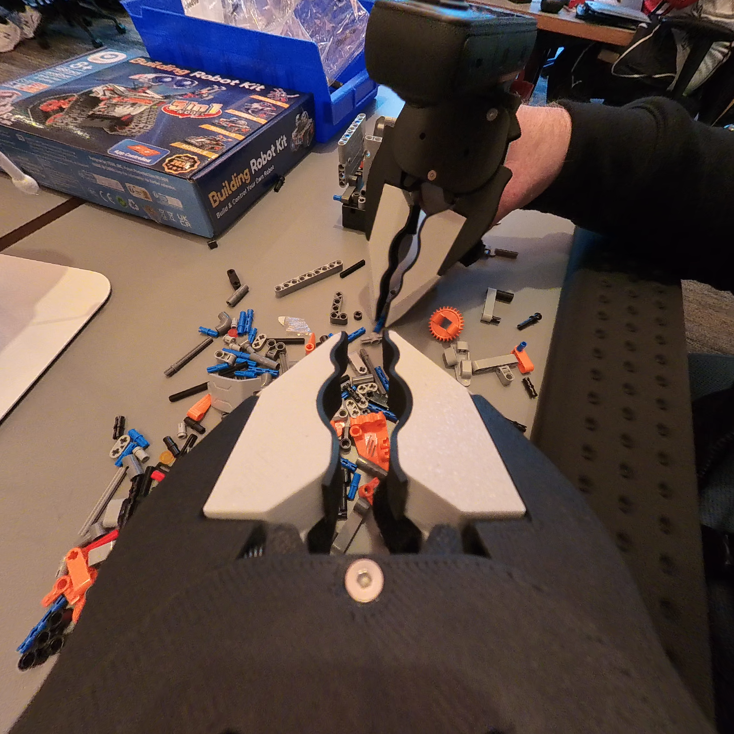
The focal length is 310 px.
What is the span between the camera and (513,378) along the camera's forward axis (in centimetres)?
23.9

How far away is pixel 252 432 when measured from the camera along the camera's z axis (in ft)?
0.27

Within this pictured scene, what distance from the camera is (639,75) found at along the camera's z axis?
1194 millimetres

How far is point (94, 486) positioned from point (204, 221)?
0.791ft

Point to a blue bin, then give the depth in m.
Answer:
(238, 47), 0.372 m

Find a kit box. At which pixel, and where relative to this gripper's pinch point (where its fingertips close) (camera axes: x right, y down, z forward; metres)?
(158, 131), offset (-0.207, -0.218, 0.154)

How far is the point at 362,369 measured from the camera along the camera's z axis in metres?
0.24

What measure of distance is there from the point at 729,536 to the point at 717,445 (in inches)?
2.31

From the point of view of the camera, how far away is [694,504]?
185 millimetres

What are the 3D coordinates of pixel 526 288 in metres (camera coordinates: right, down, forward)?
(0.156, -0.077, 0.301)

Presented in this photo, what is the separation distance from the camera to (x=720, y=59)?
114.2 centimetres

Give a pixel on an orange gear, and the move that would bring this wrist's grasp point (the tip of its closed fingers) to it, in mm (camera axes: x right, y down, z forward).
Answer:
(445, 322), offset (70, -24, 122)

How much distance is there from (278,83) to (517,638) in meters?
0.54

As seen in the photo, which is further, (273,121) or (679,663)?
(273,121)

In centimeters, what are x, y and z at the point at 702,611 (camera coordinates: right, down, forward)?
(17.3, 12.6, 15.8)

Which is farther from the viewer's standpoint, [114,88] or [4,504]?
[114,88]

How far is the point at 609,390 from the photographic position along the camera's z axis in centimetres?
22.3

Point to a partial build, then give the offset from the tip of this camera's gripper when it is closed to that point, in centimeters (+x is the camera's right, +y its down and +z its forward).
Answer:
[351,158], offset (-1.6, -19.7, 16.2)

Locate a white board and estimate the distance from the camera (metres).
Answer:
(39, 310), 0.258 metres

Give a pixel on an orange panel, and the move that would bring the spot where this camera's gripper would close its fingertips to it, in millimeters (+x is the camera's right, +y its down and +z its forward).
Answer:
(371, 434), offset (3, 63, 65)

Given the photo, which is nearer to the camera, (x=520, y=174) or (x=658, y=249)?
(x=520, y=174)

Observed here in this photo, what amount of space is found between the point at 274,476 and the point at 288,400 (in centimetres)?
2.7

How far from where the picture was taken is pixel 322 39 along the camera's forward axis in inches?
16.89
